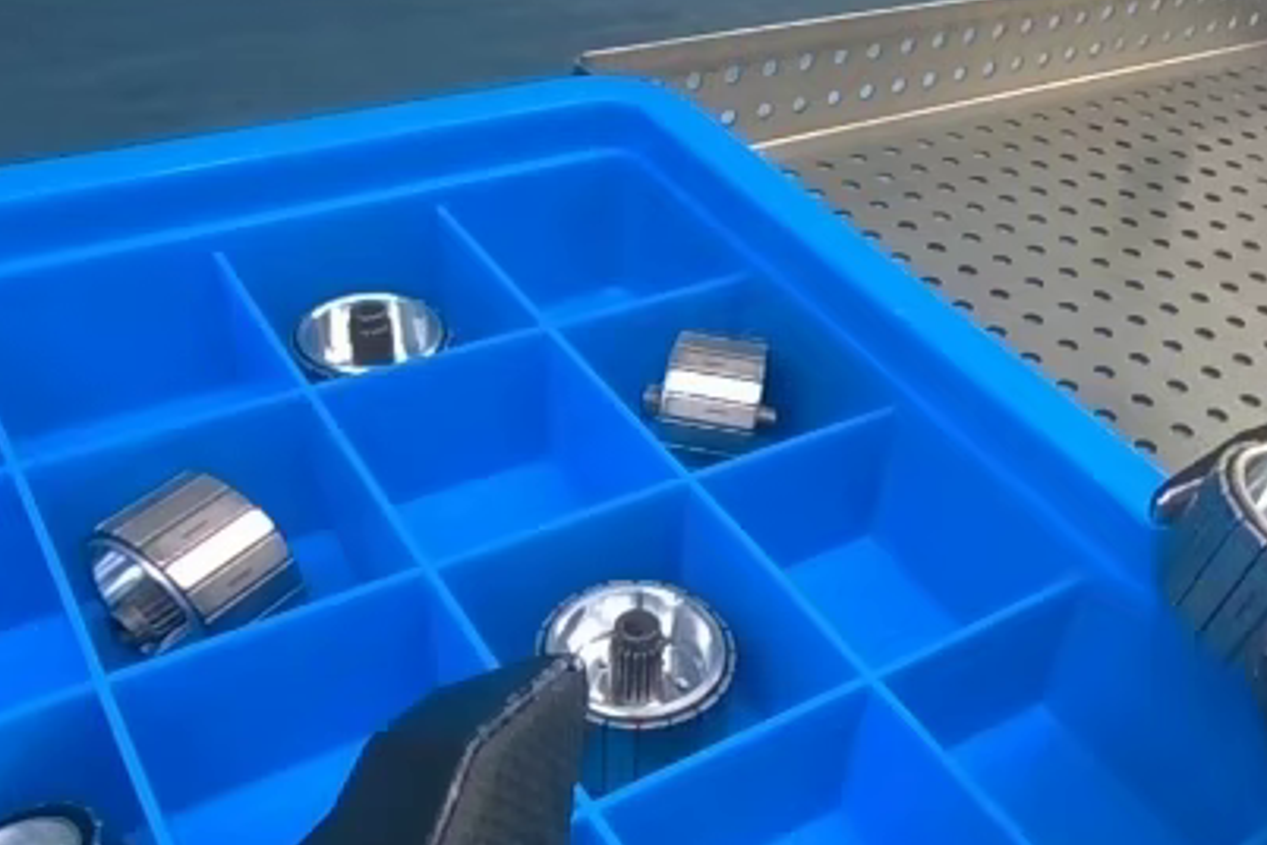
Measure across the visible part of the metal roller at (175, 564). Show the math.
Real span: about 3.1 cm
Endpoints: (102, 595), (271, 525)
Span in the image = sqrt((271 - 102)^2 + (595 - 525)^2) = 183 px
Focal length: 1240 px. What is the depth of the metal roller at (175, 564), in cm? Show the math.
Depth = focal length * real span / span in the image = 1240 * 3.1 / 183 = 21.0 cm
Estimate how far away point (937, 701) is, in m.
0.222
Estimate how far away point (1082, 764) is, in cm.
23.6
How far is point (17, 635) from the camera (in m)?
0.221
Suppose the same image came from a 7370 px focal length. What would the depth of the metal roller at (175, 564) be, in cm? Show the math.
Depth = focal length * real span / span in the image = 7370 * 3.1 / 183 = 124.8 cm
